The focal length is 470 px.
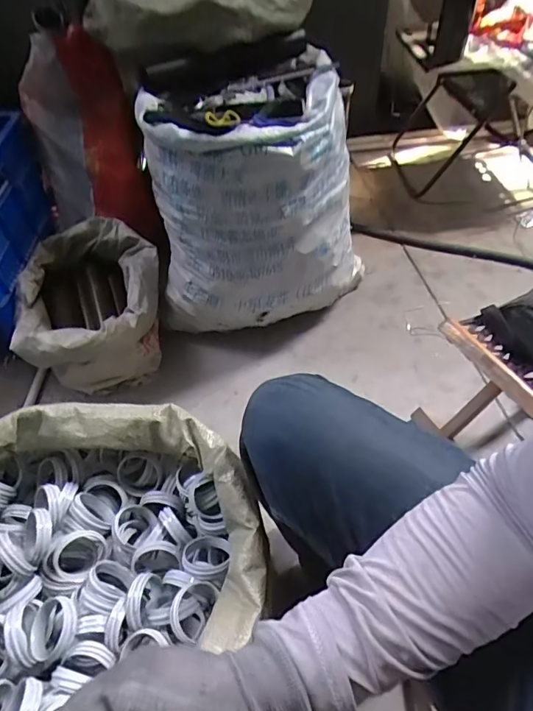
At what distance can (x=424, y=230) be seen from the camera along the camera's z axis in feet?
4.490

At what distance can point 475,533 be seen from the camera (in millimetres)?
324

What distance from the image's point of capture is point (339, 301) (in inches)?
46.58

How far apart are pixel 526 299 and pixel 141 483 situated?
26.26 inches

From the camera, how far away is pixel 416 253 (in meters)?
1.303

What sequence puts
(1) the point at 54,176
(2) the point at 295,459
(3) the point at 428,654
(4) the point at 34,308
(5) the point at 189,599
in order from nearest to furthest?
(3) the point at 428,654 → (2) the point at 295,459 → (5) the point at 189,599 → (4) the point at 34,308 → (1) the point at 54,176

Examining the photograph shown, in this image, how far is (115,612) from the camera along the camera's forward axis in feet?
1.646

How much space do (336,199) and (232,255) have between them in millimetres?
243

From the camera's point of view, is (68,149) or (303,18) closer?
(303,18)

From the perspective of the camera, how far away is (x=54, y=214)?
1.220 m

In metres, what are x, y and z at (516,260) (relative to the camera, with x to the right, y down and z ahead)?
(0.701, -0.265, 1.310)

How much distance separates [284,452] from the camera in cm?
43.8

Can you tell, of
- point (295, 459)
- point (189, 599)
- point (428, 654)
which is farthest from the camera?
point (189, 599)

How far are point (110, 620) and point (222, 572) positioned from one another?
0.125 m

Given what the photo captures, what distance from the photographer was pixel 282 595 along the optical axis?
0.765 meters

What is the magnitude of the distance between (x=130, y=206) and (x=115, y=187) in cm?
5.5

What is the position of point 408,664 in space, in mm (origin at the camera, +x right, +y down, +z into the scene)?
(92, 201, 304)

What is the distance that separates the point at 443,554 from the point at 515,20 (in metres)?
1.496

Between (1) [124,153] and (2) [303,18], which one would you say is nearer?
(2) [303,18]

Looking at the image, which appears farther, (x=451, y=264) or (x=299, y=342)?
(x=451, y=264)

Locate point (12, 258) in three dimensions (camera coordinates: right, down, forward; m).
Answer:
(-0.576, -0.220, 1.061)

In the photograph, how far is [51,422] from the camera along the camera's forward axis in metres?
0.574

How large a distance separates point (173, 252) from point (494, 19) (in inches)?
38.31
